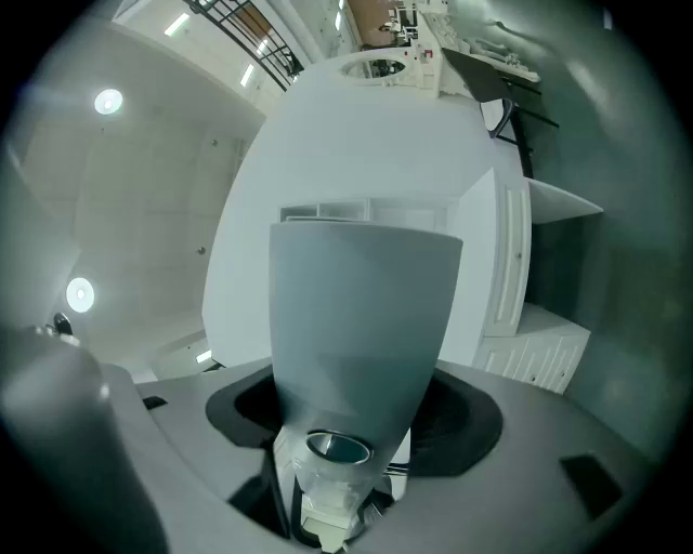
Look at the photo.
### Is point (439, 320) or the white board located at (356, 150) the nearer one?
Point (439, 320)

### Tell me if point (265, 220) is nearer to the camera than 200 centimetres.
Yes

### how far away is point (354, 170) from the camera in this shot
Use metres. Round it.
1.08 metres

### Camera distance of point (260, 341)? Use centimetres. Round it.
159 centimetres

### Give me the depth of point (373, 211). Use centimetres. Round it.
100 centimetres

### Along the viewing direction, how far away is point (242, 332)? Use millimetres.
1676 millimetres

